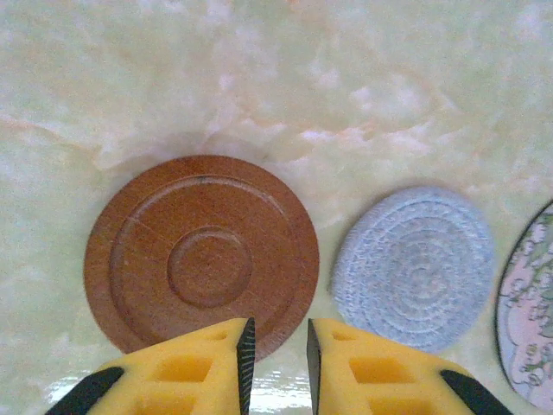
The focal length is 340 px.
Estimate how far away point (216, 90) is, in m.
0.159
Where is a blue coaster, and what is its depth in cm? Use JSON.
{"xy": [413, 270], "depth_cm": 19.6}
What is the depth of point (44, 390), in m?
0.159
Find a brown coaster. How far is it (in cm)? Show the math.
Position in the image: (204, 242)
Endpoints: (86, 250), (318, 260)
Size in the image = √((318 − 86)² + (260 − 250)²) = 232 px
Actual size ≈ 10.8 cm
Distance from the camera = focal length × actual size ÷ size in the image = 340 × 10.8 ÷ 232 = 15.8 cm
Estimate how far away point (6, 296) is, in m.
0.149
